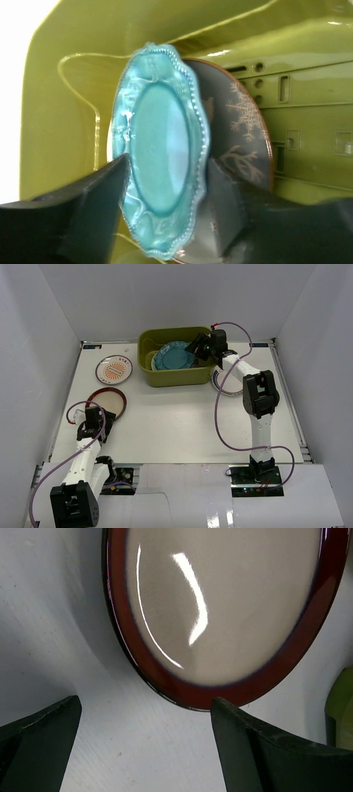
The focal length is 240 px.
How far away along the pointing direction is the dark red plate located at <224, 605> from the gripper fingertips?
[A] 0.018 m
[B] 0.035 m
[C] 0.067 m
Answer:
C
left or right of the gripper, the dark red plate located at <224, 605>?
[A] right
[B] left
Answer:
A
